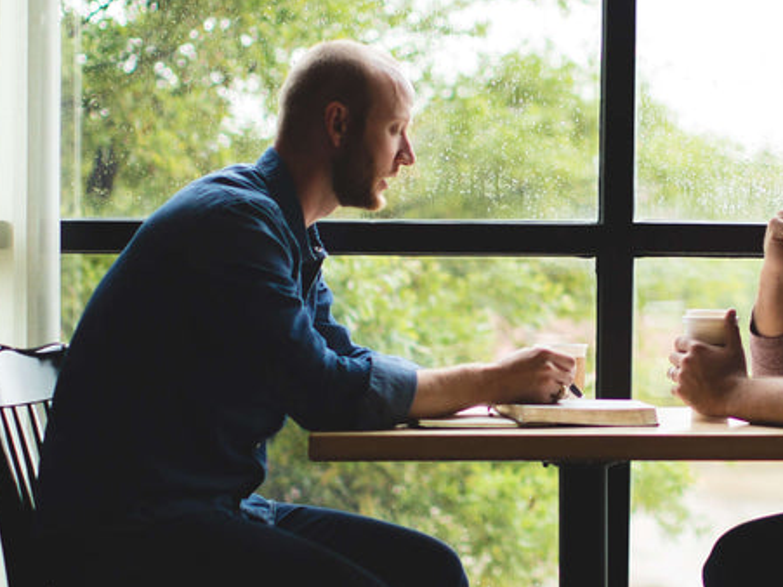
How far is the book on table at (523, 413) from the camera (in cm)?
193.9
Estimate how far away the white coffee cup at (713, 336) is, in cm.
217.4
